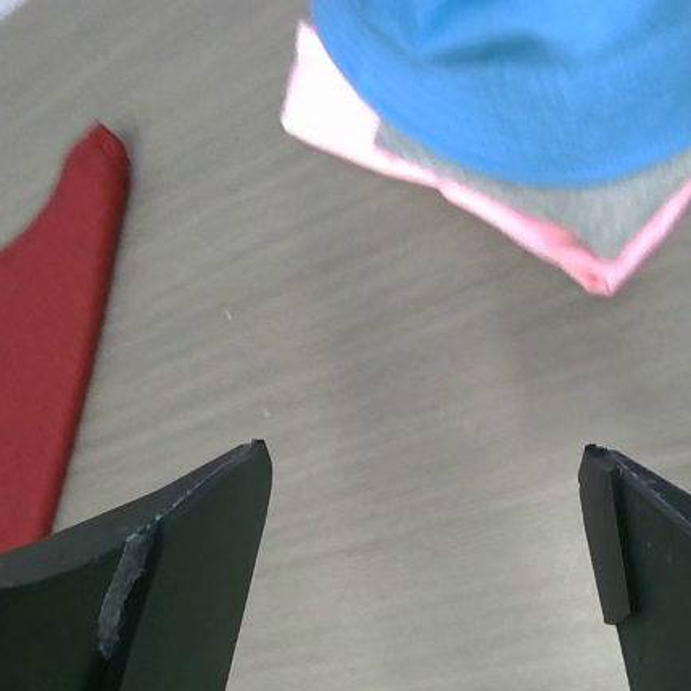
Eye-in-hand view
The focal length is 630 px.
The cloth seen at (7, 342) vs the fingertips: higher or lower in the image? Higher.
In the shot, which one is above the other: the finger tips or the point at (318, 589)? The finger tips.
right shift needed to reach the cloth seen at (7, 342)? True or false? False.
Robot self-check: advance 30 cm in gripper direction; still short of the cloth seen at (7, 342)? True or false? False.
